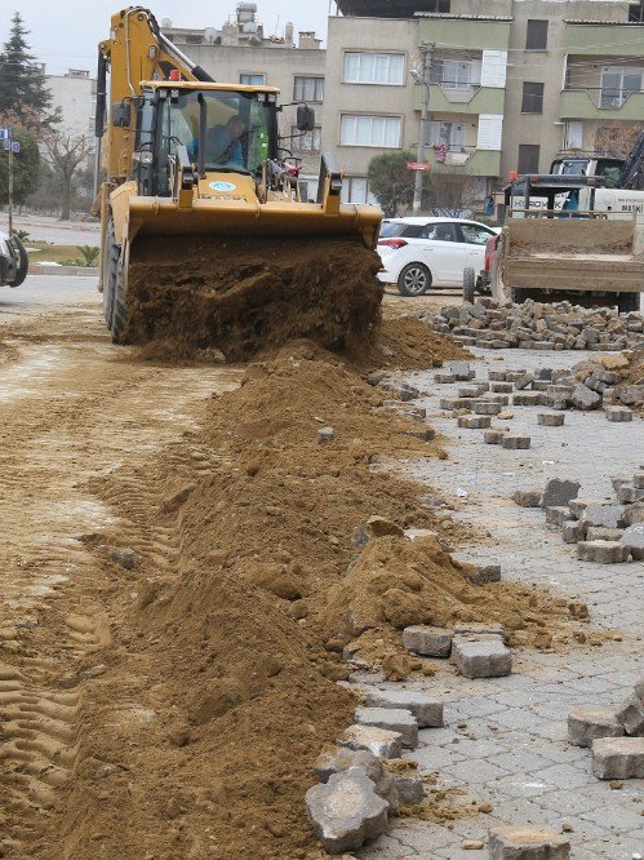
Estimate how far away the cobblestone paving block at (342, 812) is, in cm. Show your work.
Opposite edges: (318, 839), (385, 799)
Physical span: about 21.6 cm
Span in pixels = sqrt((385 - 318)^2 + (839 - 799)^2) = 78 px
Focal length: about 1440 px
Depth = focal length * physical span / span in pixels = 1440 * 21.6 / 78 = 398.8 cm
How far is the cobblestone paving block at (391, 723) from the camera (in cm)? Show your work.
Opposite edges: (355, 710), (418, 742)
Physical span: about 23.5 cm
Span in pixels = sqrt((418 - 355)^2 + (742 - 710)^2) = 71 px
Depth = focal length * physical span / span in pixels = 1440 * 23.5 / 71 = 476.6 cm
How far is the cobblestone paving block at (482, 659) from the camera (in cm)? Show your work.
Opposite edges: (454, 661), (512, 658)
Physical span: about 22.3 cm
Span in pixels = sqrt((512 - 454)^2 + (661 - 658)^2) = 58 px
Depth = focal length * physical span / span in pixels = 1440 * 22.3 / 58 = 553.7 cm
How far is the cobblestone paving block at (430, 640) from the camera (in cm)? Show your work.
Opposite edges: (401, 638), (452, 644)
Physical span: about 20.3 cm
Span in pixels = sqrt((452 - 401)^2 + (644 - 638)^2) = 51 px
Depth = focal length * physical span / span in pixels = 1440 * 20.3 / 51 = 573.2 cm
